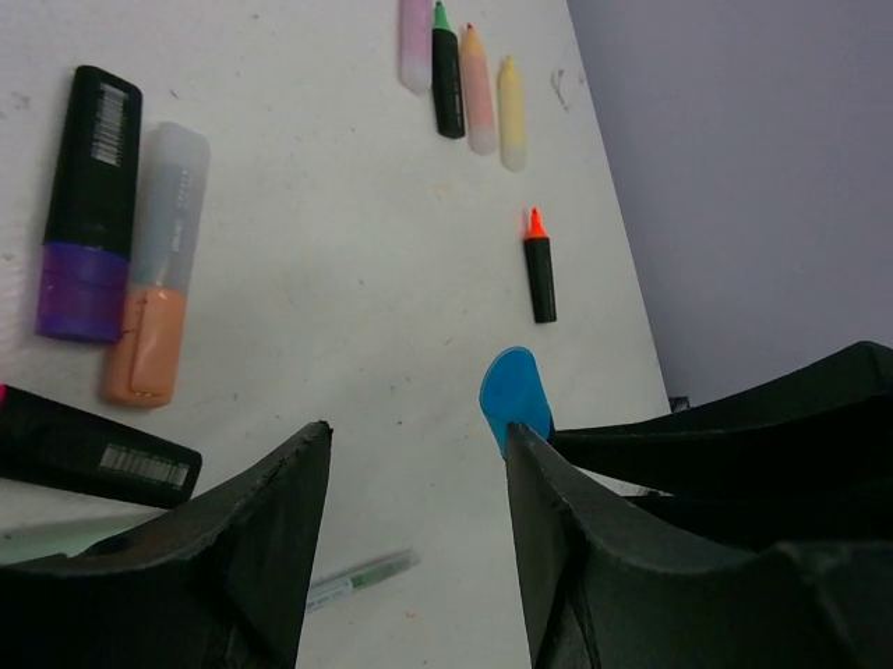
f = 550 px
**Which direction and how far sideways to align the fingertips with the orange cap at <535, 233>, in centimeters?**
7.9cm right

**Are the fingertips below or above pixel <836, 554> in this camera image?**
Above

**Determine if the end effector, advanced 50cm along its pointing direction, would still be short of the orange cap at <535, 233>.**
No

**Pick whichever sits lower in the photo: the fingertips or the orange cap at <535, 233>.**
The fingertips

